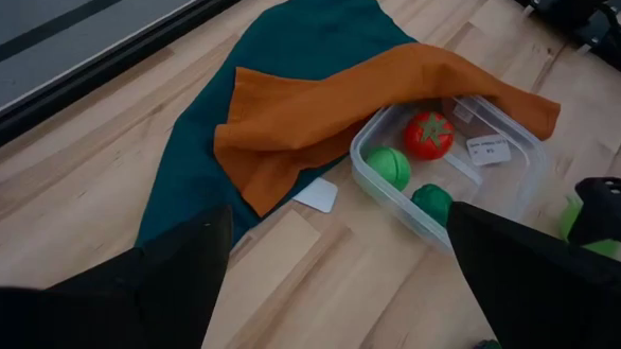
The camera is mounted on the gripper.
Input: left/right distance from the fingertips to the teal cloth located at (276,63)
(Unit: mm)
Output: left: 55
Input: Up or down, and how much, to bring the fingers in line with the teal cloth located at (276,63) in the wrist camera picture, in mm?
Output: up: 24
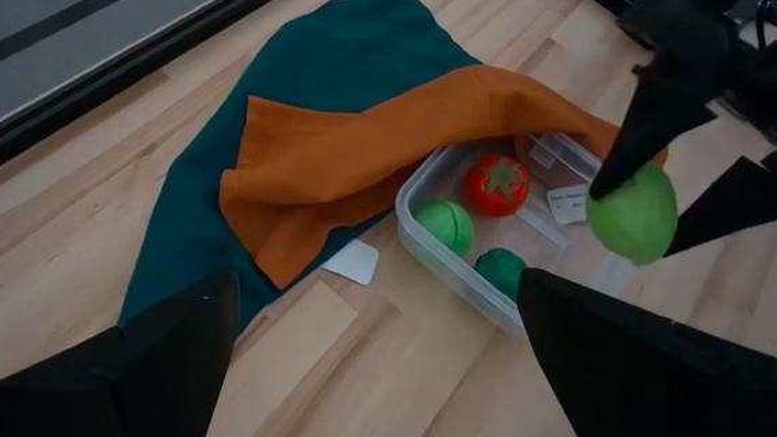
Input: left/right distance from the fingertips to the red tomato located at (499,183)
(Unit: mm)
Output: right: 123
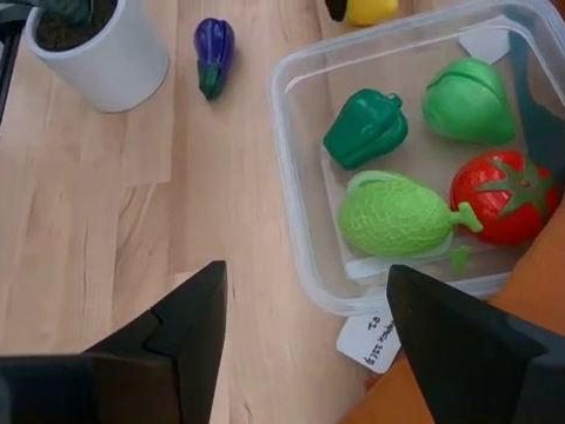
Input: left/right distance from the fingertips to the purple eggplant located at (213,48)
(Unit: mm)
Output: left: 56
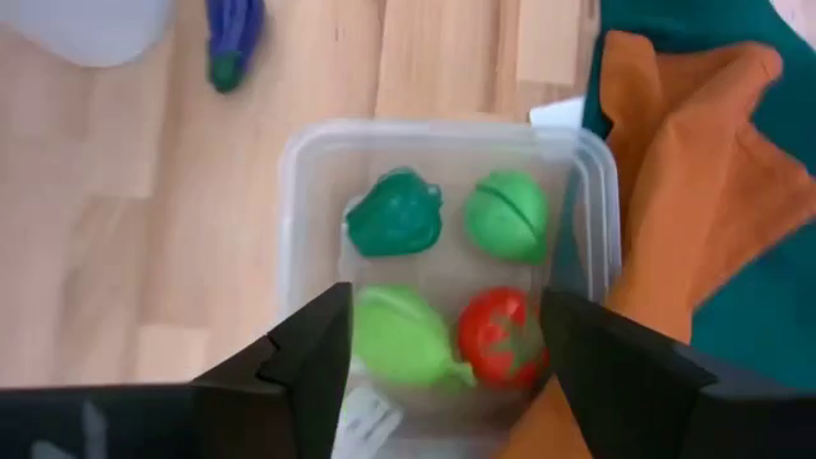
Input: left/right distance from the fingertips to the tupperware located at (306,166)
(Unit: mm)
Output: left: 60
